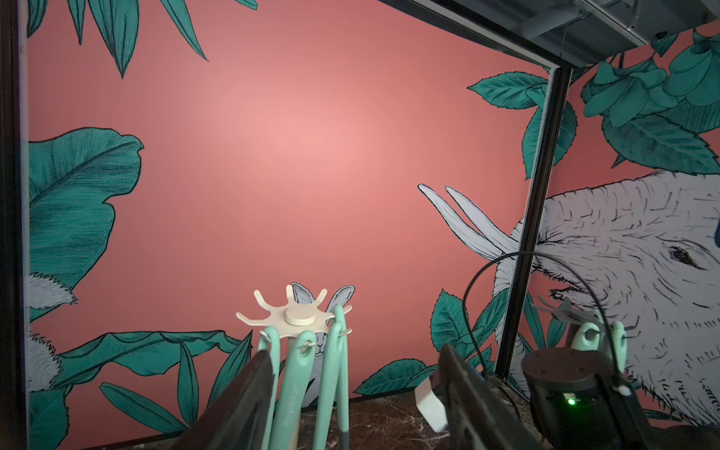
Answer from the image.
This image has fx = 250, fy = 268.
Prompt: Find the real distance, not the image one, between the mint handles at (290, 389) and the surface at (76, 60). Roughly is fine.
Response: 58 cm

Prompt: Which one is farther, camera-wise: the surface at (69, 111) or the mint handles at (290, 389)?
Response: the surface at (69, 111)

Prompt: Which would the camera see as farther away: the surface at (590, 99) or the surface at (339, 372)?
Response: the surface at (590, 99)

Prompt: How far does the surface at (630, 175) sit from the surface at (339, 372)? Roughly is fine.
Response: 85 cm

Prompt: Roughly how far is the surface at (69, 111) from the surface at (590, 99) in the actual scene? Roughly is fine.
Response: 120 cm

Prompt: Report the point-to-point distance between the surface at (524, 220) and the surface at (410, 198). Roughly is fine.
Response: 45 cm

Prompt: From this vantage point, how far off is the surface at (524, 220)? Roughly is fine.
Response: 84 cm

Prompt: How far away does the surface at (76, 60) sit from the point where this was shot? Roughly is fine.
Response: 41 cm

